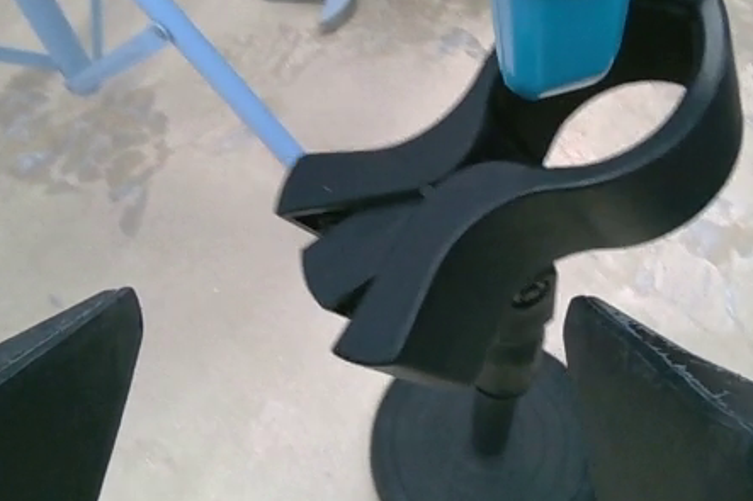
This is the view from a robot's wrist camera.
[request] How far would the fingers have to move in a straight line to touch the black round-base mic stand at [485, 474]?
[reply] 8 in
